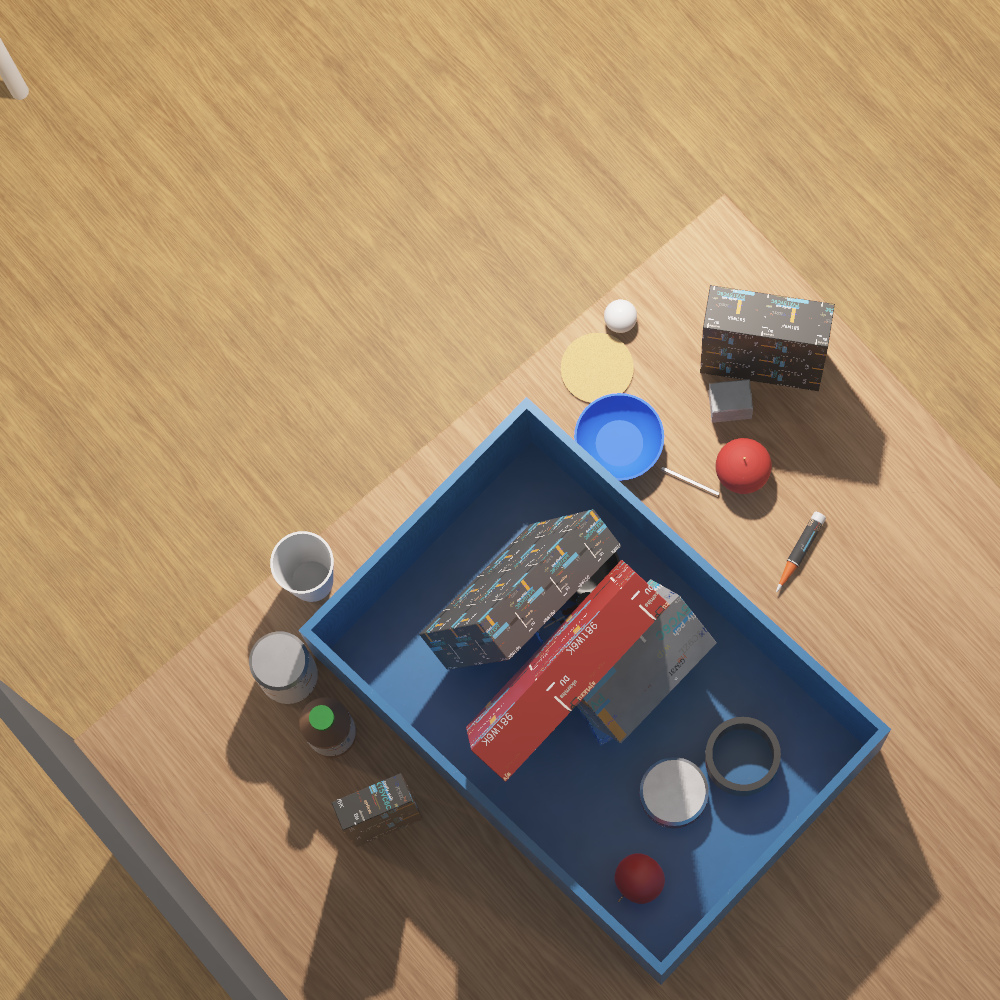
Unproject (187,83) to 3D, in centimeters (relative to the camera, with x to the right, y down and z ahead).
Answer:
(-48.8, -65.0, 469.2)

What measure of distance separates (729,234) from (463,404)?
2.517ft

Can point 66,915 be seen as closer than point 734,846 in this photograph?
No

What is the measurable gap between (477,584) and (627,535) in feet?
0.746

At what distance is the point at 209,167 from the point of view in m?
4.659

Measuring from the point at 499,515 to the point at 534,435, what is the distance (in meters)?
0.115

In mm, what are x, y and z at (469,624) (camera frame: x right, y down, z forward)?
(-36, 148, 3577)

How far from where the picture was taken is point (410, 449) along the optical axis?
454.2 cm

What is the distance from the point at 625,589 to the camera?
11.314 ft

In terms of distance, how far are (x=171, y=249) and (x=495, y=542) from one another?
41.28 inches

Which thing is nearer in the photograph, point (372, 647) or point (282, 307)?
point (372, 647)

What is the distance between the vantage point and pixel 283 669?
3.689m

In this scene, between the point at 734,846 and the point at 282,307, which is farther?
the point at 282,307

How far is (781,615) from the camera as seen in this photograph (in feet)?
12.423

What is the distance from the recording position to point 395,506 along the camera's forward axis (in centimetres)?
384.2

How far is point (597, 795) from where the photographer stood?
3743 mm

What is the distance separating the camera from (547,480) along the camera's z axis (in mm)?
3837
